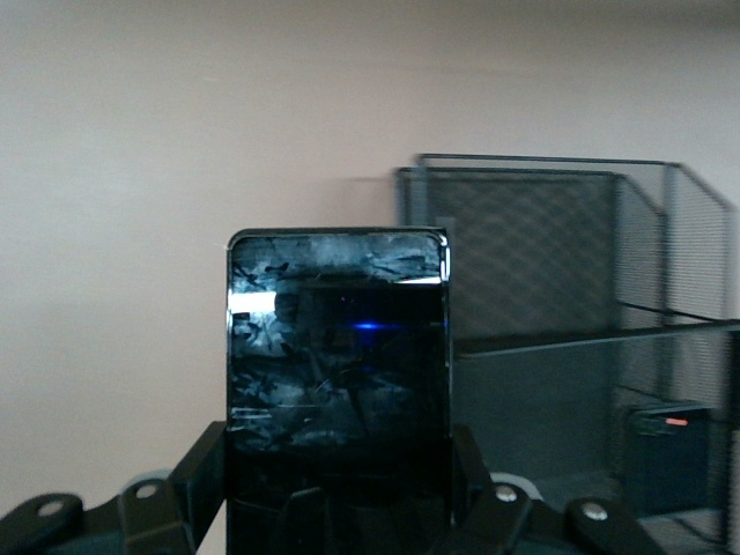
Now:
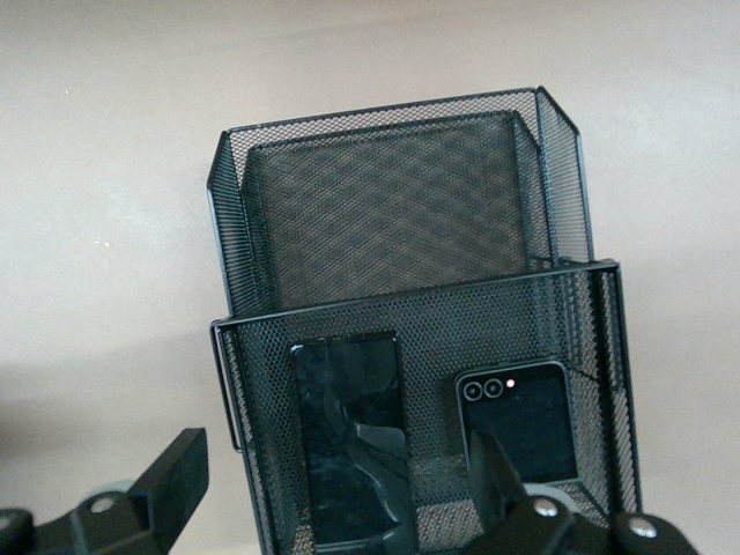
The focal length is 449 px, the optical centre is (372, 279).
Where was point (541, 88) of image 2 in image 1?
[678, 165]
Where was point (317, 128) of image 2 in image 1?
[482, 165]
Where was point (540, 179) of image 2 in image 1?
[659, 239]
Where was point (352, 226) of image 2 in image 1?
[474, 257]
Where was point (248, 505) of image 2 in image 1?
hidden
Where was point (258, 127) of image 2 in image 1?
[444, 157]
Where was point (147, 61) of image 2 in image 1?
[301, 64]
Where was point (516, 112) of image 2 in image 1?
[621, 176]
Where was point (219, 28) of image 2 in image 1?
[377, 47]
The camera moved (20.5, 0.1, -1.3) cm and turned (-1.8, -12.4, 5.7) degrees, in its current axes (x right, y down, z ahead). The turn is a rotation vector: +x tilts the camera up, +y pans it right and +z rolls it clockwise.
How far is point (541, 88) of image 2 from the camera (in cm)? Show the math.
In image 1: (678, 165)
Lens distortion: small
Without the rotation = (678, 165) rotated by (1.8, 12.4, -5.7) degrees = (835, 83)
Disparity in x = 835 - 541 = 294 px
Pixels from centre = 835 - 372 = 463 px
Depth = (focal length * move right - pixels from centre * move ahead) / disparity = (449 * 20.5 - 463 * (-1.3)) / 294 = (9204.5 - (-601.9)) / 294 = 9806.4 / 294 = 33.4 cm
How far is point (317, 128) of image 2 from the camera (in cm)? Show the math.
In image 1: (482, 165)
Lens distortion: small
Without the rotation = (482, 165) rotated by (1.8, 12.4, -5.7) degrees = (580, 124)
Disparity in x = 580 - 317 = 263 px
Pixels from centre = 580 - 372 = 208 px
Depth = (focal length * move right - pixels from centre * move ahead) / disparity = (449 * 20.5 - 208 * (-1.3)) / 263 = (9204.5 - (-270.4)) / 263 = 9474.9 / 263 = 36.0 cm
